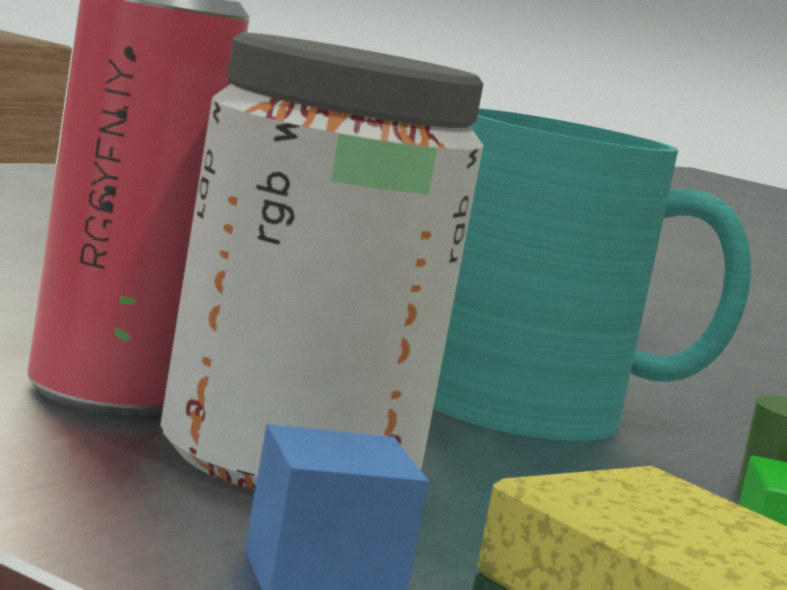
Query: Work out how far the mug at 571,277 is from the jar at 321,250.
Result: 5.8 inches
Query: What depth would a depth sensor at the camera report for the point at 494,193?
Result: 22.4 inches
Query: What's the z-distance of the jar at 321,250 from the camera?
Result: 17.5 inches
Query: Depth estimate for the can at 127,198, please.
Result: 19.4 inches
Query: How far off is the point at 126,178 from whoever took this picture?
Result: 19.3 inches
Query: the depth at the mug at 571,277?
Result: 22.3 inches
Query: Estimate how far from the lens the cube at 334,511 is.
Result: 15.1 inches
Query: What's the depth of the point at 317,481 in this frame?
Result: 15.0 inches
